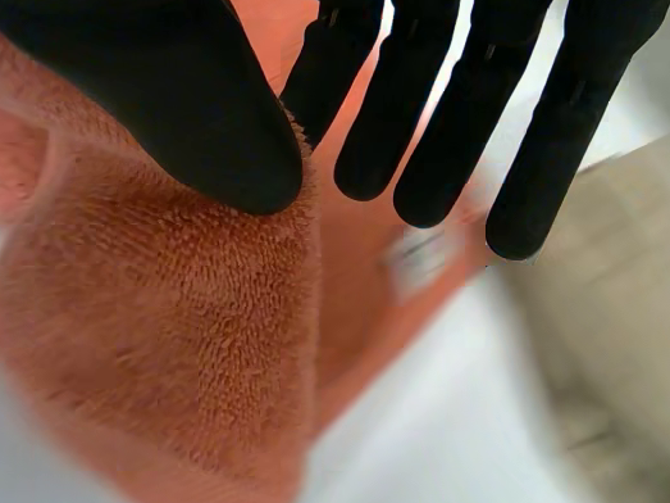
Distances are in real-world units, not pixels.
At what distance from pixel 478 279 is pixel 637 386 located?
114mm

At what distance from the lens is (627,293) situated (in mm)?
288

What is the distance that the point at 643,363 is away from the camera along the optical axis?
0.290 m

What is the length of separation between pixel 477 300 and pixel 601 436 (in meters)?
0.115

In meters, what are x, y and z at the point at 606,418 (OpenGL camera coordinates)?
(0.167, -0.103, -0.303)

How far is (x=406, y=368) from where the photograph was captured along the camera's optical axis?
0.266 m

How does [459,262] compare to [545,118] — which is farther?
[459,262]

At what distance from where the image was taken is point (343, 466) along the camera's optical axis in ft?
0.780

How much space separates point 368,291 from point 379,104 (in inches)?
5.90

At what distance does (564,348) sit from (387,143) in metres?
0.212

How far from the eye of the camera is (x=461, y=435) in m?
0.271

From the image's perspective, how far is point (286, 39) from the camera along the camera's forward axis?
0.278m

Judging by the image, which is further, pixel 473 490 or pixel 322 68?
pixel 473 490

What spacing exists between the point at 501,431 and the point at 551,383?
4.3 cm

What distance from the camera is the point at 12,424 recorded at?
0.629 feet

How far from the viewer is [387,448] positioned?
24.9 centimetres

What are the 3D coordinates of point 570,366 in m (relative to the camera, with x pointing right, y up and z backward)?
(0.138, -0.067, -0.289)

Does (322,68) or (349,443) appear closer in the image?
(322,68)

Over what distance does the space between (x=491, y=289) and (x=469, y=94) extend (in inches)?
7.78

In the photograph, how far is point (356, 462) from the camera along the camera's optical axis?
0.791 ft

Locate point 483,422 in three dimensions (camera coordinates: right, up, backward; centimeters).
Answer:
(8.3, -9.5, -27.9)
